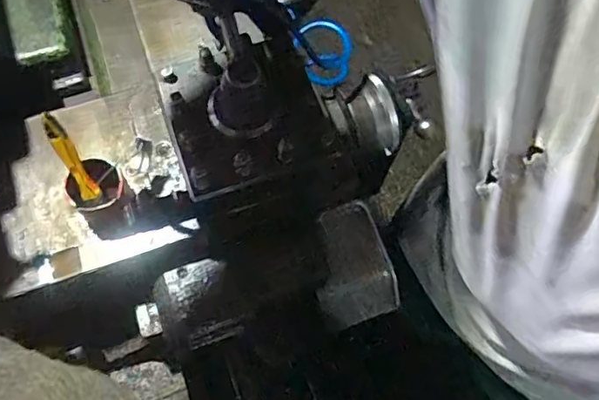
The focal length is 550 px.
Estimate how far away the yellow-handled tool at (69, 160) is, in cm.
57.0
